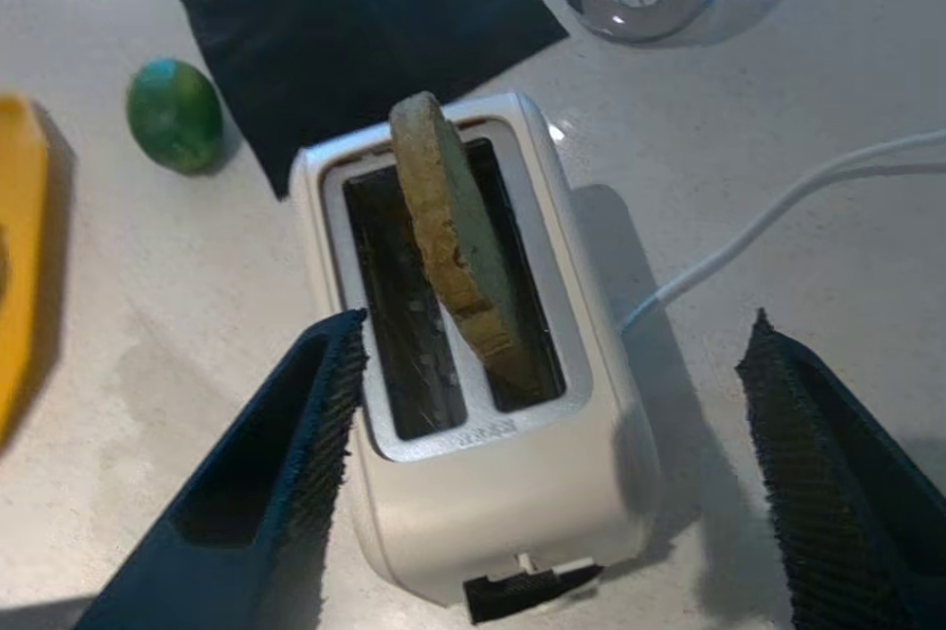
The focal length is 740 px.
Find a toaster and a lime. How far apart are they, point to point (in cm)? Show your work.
Toaster: at (500, 490), depth ~ 29.1 cm
Lime: at (177, 123), depth ~ 49.7 cm
Gap in the image plane ~ 30.5 cm
Depth gap = 49.7 - 29.1 = 20.6 cm
Distance = sqrt(gap in the image plane**2 + depth gap**2) = sqrt(30.5**2 + 20.6**2) = 36.8 cm
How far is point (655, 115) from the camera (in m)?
0.527
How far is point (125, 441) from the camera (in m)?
0.472
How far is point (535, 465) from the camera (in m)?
0.292
